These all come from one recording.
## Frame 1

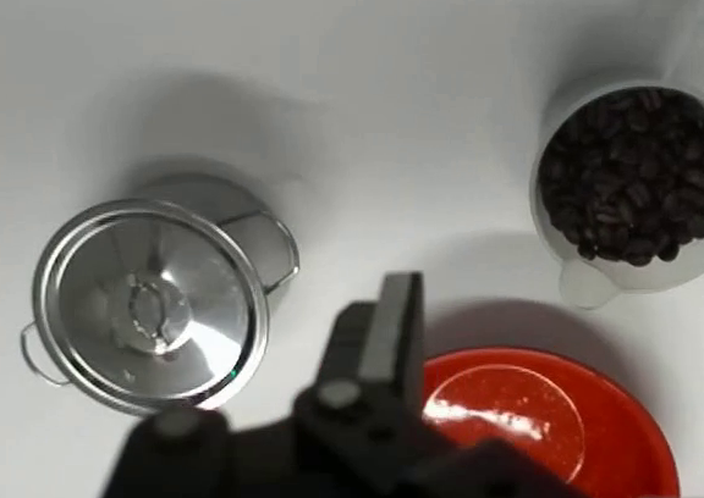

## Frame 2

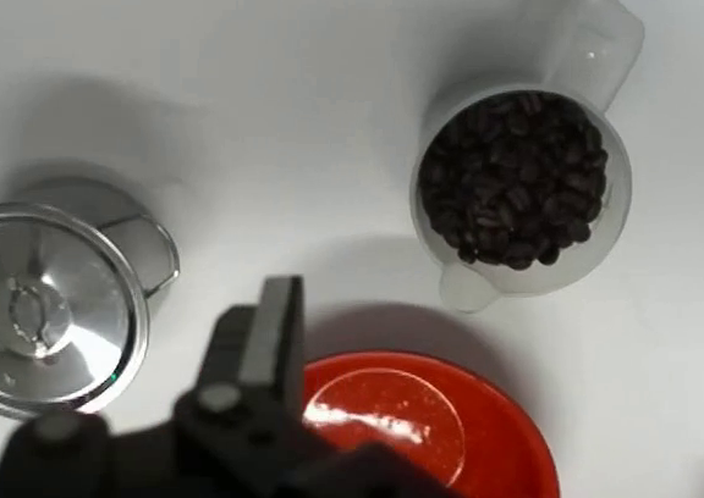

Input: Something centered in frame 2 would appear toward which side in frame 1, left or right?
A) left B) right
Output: B)
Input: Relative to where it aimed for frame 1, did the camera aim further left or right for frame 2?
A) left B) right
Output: B)
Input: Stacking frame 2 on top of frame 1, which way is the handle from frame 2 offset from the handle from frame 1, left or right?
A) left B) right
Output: A)
